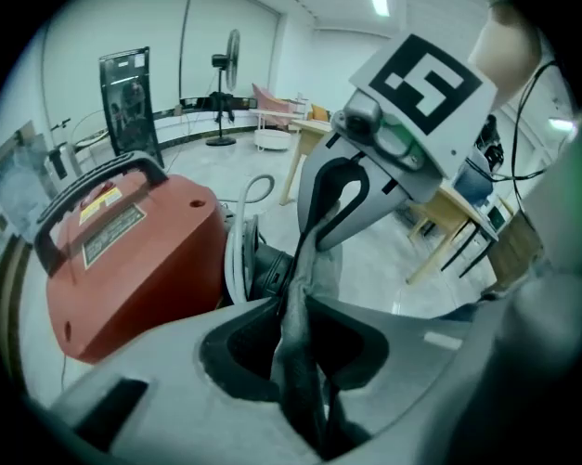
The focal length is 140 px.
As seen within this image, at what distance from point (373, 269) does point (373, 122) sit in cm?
71.5

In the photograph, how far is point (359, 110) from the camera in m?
0.068

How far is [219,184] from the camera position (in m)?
0.889

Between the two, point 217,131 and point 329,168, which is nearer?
point 329,168

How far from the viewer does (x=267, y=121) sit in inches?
87.03

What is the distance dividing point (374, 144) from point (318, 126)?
1.952 ft

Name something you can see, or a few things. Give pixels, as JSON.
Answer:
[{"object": "grey dust bag", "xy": [304, 348]}, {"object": "red vacuum cleaner", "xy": [124, 264]}, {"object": "fan", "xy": [233, 59]}, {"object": "black panel", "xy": [128, 97]}]

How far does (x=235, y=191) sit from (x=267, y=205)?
25.4 cm

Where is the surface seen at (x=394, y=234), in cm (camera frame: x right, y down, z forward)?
(73.7, 1.8, 85.9)

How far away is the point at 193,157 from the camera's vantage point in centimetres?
116.8

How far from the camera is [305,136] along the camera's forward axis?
534 mm

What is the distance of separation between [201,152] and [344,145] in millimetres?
1767

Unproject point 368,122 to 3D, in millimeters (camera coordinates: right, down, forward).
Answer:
(54, -74, 72)

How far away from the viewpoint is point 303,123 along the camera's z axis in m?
0.486

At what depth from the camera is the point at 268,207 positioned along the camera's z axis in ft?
2.643

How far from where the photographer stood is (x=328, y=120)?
2635mm

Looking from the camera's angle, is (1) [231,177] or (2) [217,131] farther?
(2) [217,131]

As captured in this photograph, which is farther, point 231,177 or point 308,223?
point 231,177
